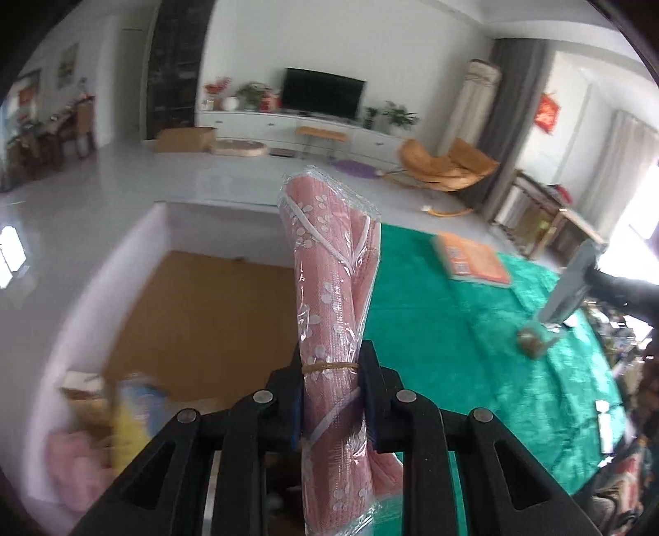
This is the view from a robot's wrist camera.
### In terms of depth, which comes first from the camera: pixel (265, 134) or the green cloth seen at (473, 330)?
the green cloth seen at (473, 330)

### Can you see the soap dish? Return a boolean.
false

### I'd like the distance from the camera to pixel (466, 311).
approx. 17.4 inches

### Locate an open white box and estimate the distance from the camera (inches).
(136, 247), 11.6 inches

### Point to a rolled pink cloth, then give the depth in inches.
(333, 313), 4.0 inches

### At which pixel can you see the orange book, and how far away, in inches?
(472, 259), 21.4 inches

